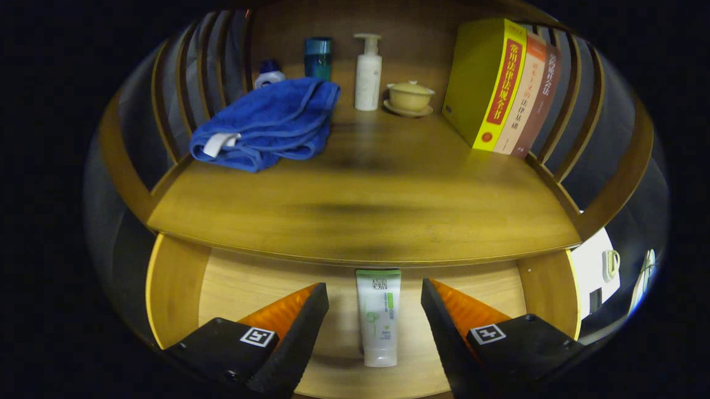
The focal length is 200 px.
Tell me how far into the scene the small white bottle at (269, 76) sits, measured from the camera.
28.2 centimeters
Given the white pump bottle at (367, 73) and the blue towel at (268, 124), return the one farther from the camera.
The white pump bottle
I want to know how far the surface at (266, 318) is from the white pump bottle at (367, 73).
38.7 centimeters
Which is more close to camera, the surface at (445, 79) or the surface at (302, 133)?
The surface at (302, 133)
what's the real distance the worktop at (370, 205) to the blue towel at (268, 124)
14.4 centimeters
What's the distance to the surface at (529, 199) from the camera position?
17.8 centimeters
